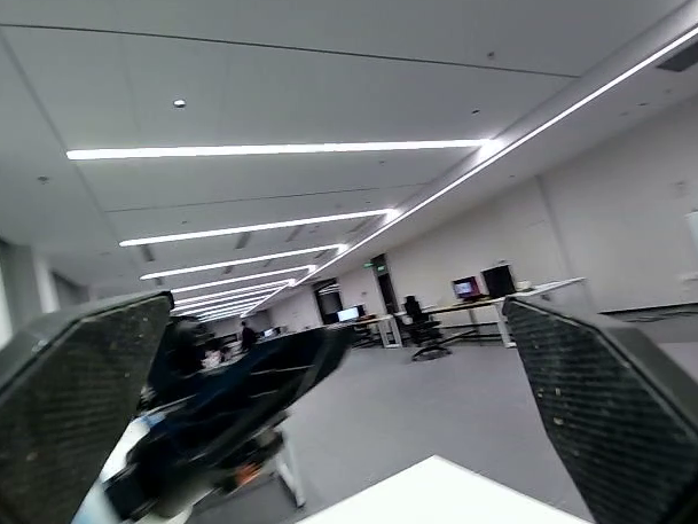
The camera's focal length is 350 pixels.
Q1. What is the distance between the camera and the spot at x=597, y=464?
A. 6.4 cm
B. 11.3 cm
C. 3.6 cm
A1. A. 6.4 cm

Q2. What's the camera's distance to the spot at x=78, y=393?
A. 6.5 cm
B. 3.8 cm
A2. A. 6.5 cm

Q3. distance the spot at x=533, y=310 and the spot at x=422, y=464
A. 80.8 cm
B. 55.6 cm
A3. A. 80.8 cm

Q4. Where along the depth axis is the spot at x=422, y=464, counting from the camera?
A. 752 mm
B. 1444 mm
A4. A. 752 mm

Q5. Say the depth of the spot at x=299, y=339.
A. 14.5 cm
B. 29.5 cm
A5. A. 14.5 cm

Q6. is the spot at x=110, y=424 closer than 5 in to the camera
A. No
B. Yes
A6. B. Yes

